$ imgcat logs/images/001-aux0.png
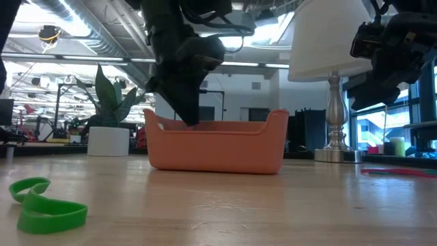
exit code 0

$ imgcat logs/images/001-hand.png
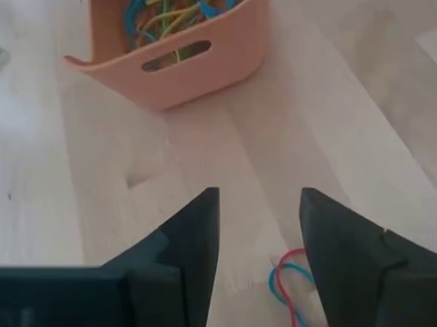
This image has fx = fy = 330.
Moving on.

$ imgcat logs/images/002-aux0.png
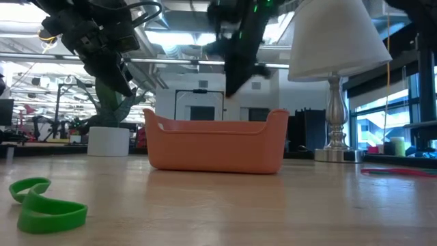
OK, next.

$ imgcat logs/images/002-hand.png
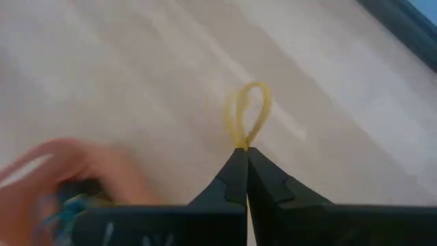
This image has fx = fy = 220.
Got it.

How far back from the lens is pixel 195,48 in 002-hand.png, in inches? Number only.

9.9

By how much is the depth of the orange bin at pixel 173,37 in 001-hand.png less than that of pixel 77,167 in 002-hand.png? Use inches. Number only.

1.6

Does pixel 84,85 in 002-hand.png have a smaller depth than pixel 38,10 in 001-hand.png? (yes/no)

yes

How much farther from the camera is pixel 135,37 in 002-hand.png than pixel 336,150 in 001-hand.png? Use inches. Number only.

1.7

